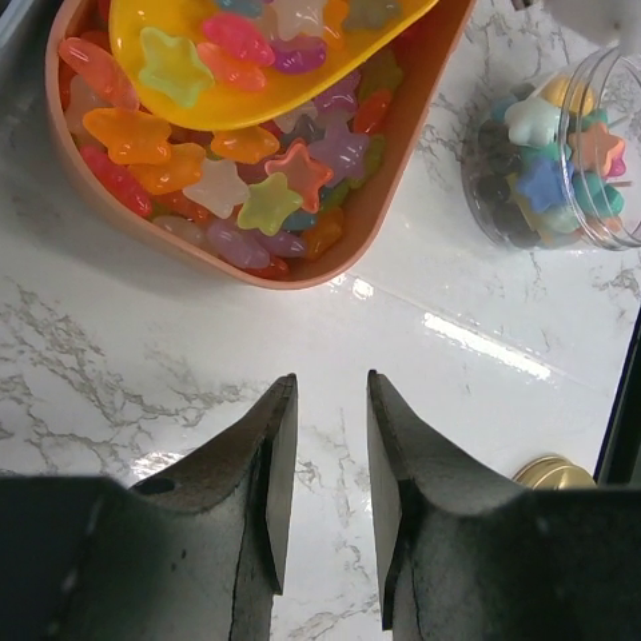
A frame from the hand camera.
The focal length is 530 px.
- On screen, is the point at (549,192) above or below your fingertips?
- Above.
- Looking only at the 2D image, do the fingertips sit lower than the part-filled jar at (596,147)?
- Yes.
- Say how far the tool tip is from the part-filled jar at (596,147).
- About 16.7 cm.
